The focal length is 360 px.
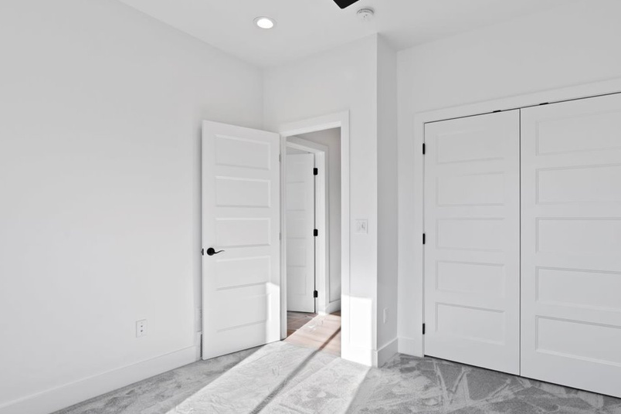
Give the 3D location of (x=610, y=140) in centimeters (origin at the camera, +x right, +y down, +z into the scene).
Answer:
(202, -45, 230)

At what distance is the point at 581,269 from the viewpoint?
238 cm

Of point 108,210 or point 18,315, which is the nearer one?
point 18,315

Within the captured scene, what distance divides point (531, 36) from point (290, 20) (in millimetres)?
1838

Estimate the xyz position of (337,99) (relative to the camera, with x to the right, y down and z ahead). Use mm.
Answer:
(252, -956, 3294)

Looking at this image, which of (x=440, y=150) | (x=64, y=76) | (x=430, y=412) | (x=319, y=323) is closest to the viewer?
(x=430, y=412)

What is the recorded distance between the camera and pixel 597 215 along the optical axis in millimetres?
2328

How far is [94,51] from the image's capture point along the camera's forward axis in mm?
2704

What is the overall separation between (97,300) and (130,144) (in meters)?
1.13

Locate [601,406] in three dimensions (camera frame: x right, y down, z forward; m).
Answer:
(1.87, 1.28, 2.12)

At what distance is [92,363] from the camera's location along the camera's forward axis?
2.58 metres

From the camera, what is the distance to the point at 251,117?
3803mm

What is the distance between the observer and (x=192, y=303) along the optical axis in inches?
126

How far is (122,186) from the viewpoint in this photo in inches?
110

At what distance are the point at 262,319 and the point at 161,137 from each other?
1.85m

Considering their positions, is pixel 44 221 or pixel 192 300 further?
pixel 192 300

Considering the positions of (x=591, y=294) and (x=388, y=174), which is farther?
(x=388, y=174)

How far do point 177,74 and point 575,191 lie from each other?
321 cm

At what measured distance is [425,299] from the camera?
3.09 meters

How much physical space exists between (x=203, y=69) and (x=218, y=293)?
6.52 feet

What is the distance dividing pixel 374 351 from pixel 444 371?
57cm

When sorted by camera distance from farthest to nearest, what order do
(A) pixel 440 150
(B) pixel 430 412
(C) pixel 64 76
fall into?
(A) pixel 440 150
(C) pixel 64 76
(B) pixel 430 412

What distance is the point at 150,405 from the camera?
94.4 inches
